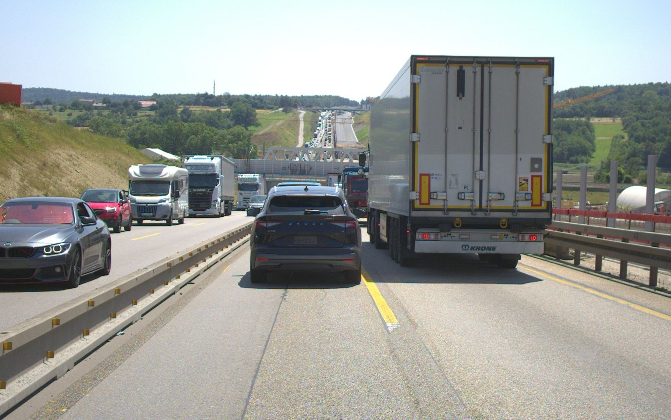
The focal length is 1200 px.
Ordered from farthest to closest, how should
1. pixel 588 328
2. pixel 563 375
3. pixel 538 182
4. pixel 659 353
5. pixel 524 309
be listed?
1. pixel 538 182
2. pixel 524 309
3. pixel 588 328
4. pixel 659 353
5. pixel 563 375

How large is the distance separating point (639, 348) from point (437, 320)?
2.93 metres

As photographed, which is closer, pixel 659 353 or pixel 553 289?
pixel 659 353

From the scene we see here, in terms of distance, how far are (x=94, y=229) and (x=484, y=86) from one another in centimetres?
726

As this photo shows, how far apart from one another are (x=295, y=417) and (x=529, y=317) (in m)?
7.24

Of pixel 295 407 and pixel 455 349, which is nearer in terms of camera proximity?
pixel 295 407

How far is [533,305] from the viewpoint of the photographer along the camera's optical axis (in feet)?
53.4

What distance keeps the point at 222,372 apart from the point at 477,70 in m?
12.3

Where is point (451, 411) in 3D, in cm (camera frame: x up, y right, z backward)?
(-141, 82, -828)

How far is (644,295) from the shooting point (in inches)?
720

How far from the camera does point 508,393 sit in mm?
8984

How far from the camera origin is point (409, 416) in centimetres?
803

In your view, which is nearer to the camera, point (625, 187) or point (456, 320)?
point (456, 320)

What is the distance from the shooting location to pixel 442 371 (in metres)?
10.2

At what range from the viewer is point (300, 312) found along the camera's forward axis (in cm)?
1491

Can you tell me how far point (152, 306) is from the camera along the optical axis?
14.3 meters

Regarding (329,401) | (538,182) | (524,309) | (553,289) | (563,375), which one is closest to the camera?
(329,401)

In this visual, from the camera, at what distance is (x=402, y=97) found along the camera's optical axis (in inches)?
1031

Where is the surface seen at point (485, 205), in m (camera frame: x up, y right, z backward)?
(-0.01, 2.69, -21.11)

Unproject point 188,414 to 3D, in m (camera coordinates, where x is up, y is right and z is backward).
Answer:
(-1.41, -0.98, -8.15)

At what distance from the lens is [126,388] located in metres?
9.17

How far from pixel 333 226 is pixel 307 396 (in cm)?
968

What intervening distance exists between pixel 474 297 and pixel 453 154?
170 inches
